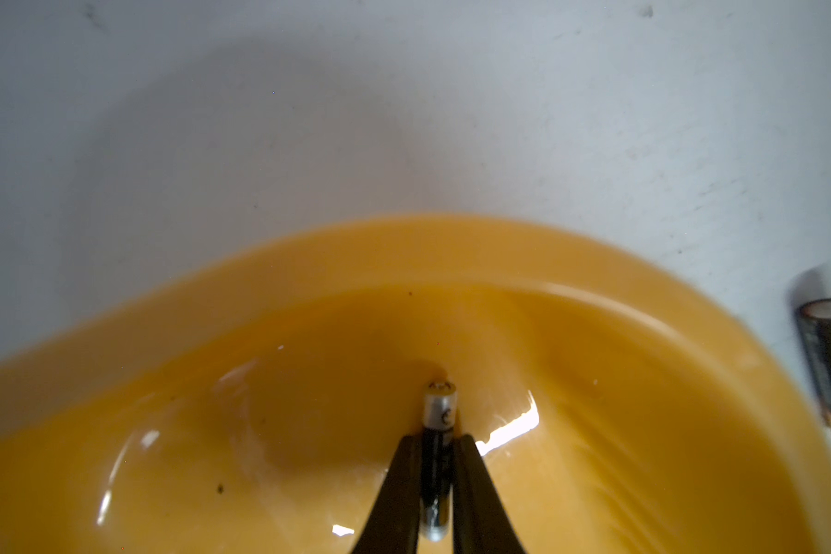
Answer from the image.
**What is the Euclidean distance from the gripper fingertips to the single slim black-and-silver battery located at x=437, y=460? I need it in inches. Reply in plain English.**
The Euclidean distance from the gripper fingertips to the single slim black-and-silver battery located at x=437, y=460 is 0.3 in.

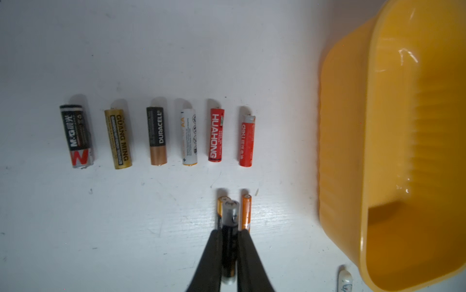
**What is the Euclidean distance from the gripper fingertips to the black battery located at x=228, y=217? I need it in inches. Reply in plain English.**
The Euclidean distance from the gripper fingertips to the black battery located at x=228, y=217 is 0.7 in.

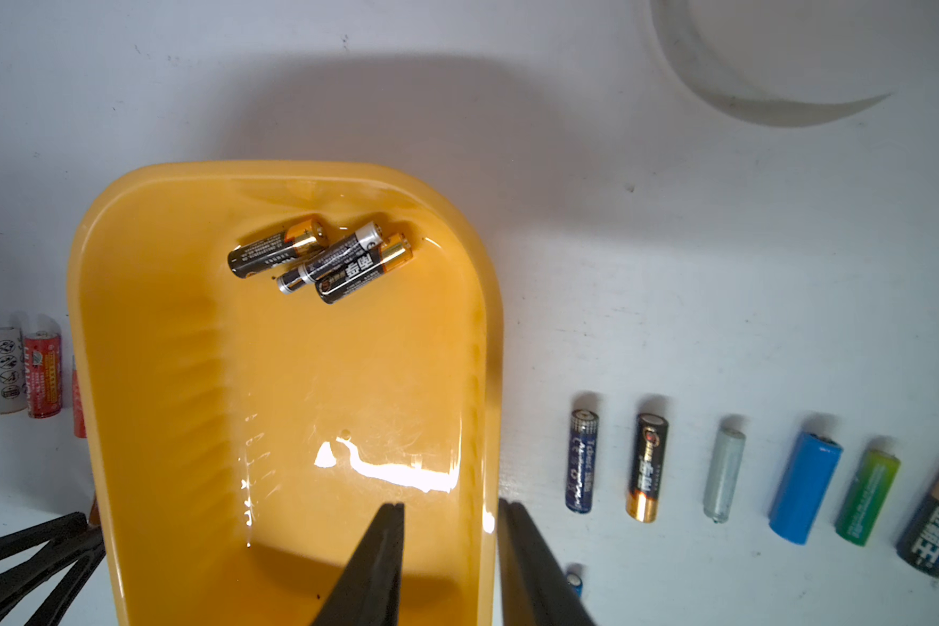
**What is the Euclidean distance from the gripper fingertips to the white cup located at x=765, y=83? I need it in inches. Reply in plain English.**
The Euclidean distance from the gripper fingertips to the white cup located at x=765, y=83 is 8.0 in.

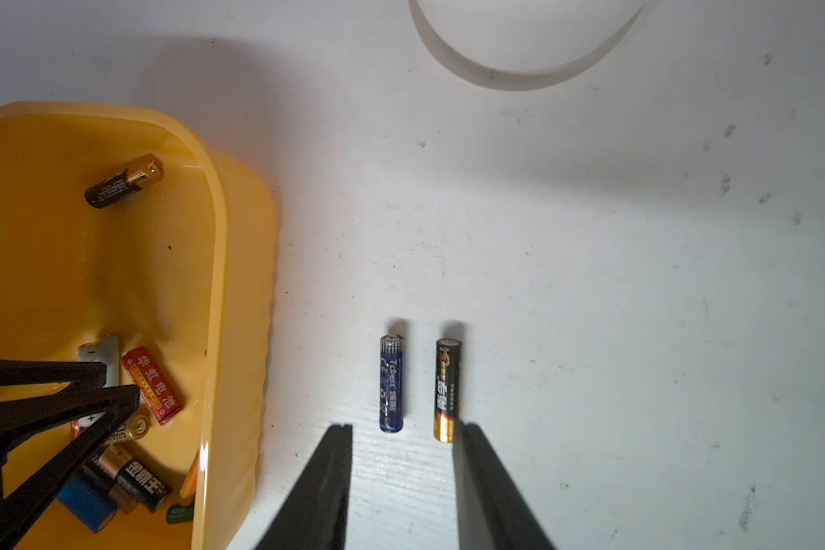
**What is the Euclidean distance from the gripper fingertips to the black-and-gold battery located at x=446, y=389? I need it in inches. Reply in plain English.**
The Euclidean distance from the gripper fingertips to the black-and-gold battery located at x=446, y=389 is 3.9 in.

